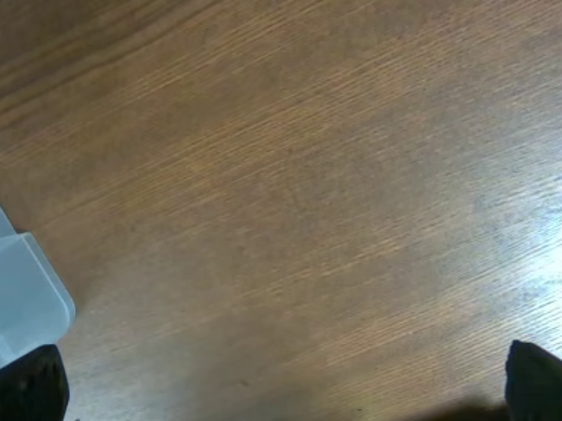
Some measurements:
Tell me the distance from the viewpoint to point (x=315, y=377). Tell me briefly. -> Around 13.2 inches.
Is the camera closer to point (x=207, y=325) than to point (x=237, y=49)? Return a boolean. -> False
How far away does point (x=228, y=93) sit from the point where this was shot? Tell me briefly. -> Depth: 11.6 inches.
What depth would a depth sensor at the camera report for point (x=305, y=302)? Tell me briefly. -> About 12.7 inches from the camera.
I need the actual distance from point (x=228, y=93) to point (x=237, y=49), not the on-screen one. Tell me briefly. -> roughly 1.1 inches
